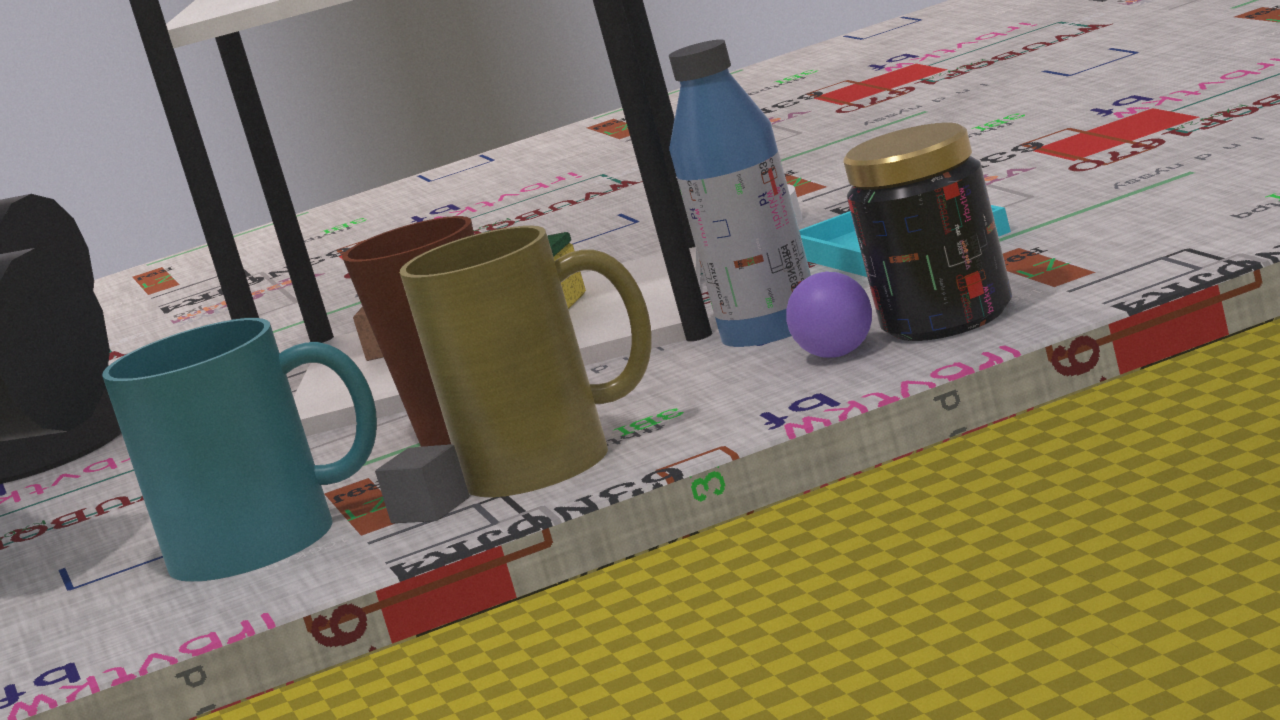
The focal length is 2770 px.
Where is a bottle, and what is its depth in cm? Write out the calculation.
Position in the image: (734, 198)
Edge pixels: (695, 44), (774, 340)
Apparent size = √((774 − 695)² + (340 − 44)²) = 306 px
Actual size ≈ 15.9 cm
Depth = focal length × actual size / apparent size = 2770 × 15.9 / 306 = 143.9 cm
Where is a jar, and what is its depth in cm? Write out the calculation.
Position in the image: (926, 232)
Edge pixels: (901, 129), (952, 335)
Apparent size = √((952 − 901)² + (335 − 129)²) = 212 px
Actual size ≈ 10.7 cm
Depth = focal length × actual size / apparent size = 2770 × 10.7 / 212 = 139.8 cm
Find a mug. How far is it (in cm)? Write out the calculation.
Position in the image: (230, 445)
Edge pixels: (137, 477), (373, 399)
Apparent size = √((373 − 137)² + (477 − 399)²) = 249 px
Actual size ≈ 11.7 cm
Depth = focal length × actual size / apparent size = 2770 × 11.7 / 249 = 130.2 cm
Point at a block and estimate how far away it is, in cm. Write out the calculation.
Position in the image: (422, 484)
Edge pixels: (383, 496), (461, 472)
Apparent size = √((461 − 383)² + (496 − 472)²) = 82 px
Actual size ≈ 3.8 cm
Depth = focal length × actual size / apparent size = 2770 × 3.8 / 82 = 128.4 cm
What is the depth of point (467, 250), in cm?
134.4
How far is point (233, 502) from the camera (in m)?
1.29
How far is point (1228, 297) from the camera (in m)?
1.34
